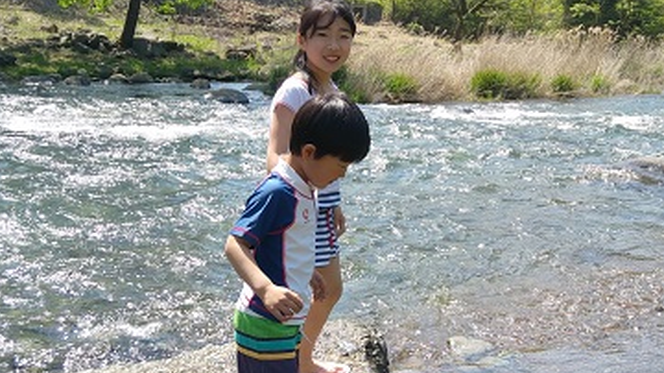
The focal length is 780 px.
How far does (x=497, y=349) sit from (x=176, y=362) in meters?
1.81

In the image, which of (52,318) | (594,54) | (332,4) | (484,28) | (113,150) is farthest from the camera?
(484,28)

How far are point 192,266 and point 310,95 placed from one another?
9.63ft

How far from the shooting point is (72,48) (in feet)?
74.9

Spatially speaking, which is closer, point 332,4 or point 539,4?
point 332,4

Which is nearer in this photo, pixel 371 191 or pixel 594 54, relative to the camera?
pixel 371 191

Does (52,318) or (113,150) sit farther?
(113,150)

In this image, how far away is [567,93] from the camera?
1966 centimetres

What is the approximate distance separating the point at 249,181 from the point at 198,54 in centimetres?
1645

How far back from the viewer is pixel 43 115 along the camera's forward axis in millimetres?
13288

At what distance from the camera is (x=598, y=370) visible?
4.03m

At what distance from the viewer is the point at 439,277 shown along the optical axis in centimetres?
569

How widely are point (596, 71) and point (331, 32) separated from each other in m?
19.2

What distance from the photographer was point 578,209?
7.90 meters

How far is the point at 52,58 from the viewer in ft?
69.5

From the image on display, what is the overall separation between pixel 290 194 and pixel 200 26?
31.7 metres

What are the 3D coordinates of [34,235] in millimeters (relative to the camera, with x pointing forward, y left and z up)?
(6283, 2397, -394)

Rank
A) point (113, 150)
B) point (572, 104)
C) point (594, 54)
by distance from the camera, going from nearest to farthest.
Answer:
point (113, 150) < point (572, 104) < point (594, 54)

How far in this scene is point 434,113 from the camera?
50.8 feet

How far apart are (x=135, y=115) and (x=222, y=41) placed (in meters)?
15.2

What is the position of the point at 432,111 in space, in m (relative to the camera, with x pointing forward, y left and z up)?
(15.81, -2.02, 1.50)

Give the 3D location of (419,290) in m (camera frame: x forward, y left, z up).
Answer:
(5.40, -0.61, -0.72)

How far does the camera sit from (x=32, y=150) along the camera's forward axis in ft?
32.8
